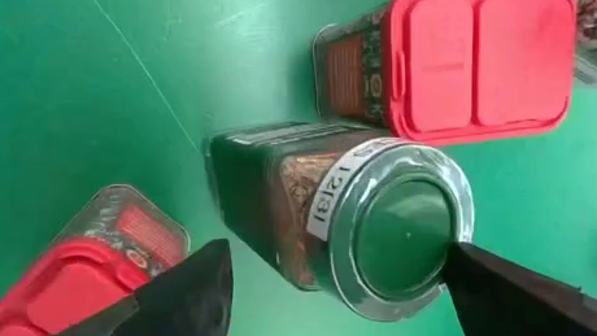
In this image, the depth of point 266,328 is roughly 22.3 centimeters.
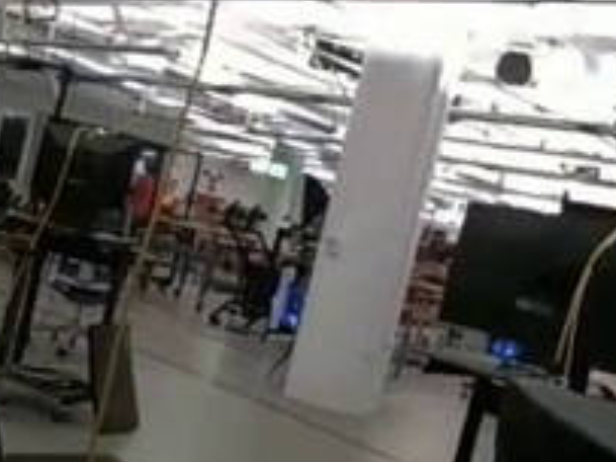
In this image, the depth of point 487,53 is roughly 608.9 centimeters.
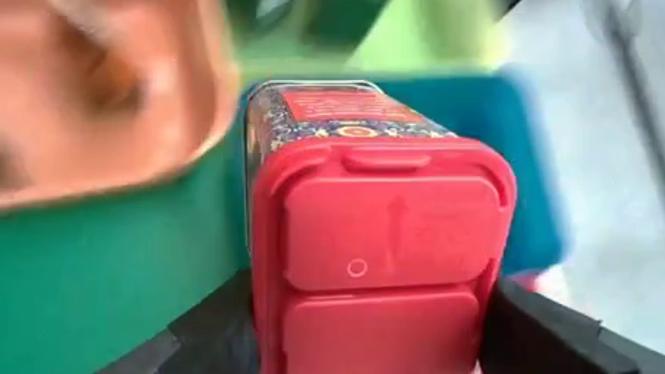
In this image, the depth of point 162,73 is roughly 30.8 centimeters.
